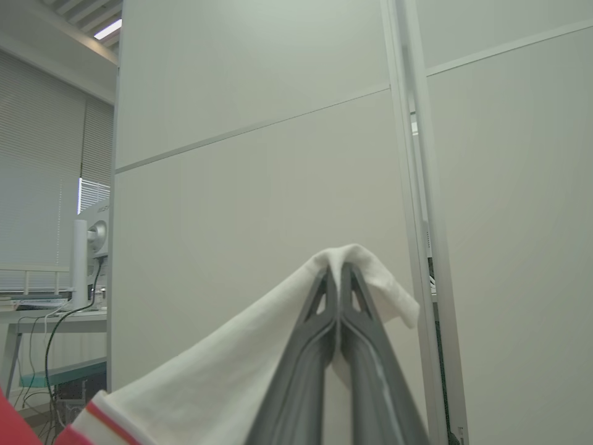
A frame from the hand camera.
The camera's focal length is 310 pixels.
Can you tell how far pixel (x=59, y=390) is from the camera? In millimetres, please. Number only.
1460
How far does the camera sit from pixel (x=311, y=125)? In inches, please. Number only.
28.8
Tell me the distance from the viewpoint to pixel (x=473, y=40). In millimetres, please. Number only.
597
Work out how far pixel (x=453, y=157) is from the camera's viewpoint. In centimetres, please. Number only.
60.1
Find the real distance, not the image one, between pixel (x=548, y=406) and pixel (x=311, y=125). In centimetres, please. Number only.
73.7
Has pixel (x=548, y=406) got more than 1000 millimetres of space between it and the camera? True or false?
False.
